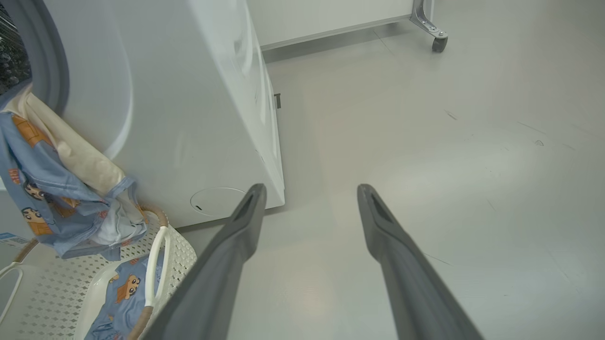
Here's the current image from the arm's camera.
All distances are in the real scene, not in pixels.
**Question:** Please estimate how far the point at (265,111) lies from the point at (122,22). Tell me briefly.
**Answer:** Around 31.6 cm, point to point.

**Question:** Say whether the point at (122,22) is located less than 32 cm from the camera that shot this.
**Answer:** yes

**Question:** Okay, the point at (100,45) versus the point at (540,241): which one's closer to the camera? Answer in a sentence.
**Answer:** The nearer one is the point at (100,45).

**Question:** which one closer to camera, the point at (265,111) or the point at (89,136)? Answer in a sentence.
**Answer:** Pretty sure it's the point at (89,136).

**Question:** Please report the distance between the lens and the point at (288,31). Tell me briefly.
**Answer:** Around 83.6 cm.

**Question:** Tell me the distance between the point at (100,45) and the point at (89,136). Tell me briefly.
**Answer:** Looks like 13.5 cm.

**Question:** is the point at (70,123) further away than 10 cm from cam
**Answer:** yes

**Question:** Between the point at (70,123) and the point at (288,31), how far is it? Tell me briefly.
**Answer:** Approximately 78.0 cm.

